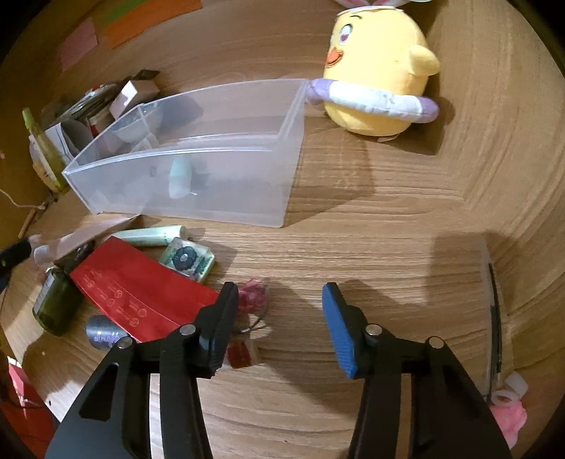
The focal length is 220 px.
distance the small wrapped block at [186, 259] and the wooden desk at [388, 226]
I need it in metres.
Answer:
The distance from the small wrapped block at [186, 259] to the wooden desk at [388, 226] is 0.153m.
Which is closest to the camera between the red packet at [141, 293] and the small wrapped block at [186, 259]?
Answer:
In the depth comparison of the red packet at [141, 293] and the small wrapped block at [186, 259], the closer one is the red packet.
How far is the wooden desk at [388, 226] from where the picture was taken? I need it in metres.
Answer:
Looking through the camera, the wooden desk at [388, 226] is about 0.157m away.
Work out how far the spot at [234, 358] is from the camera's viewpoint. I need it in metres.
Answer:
Seen from the camera, the spot at [234, 358] lies at a depth of 0.097m.
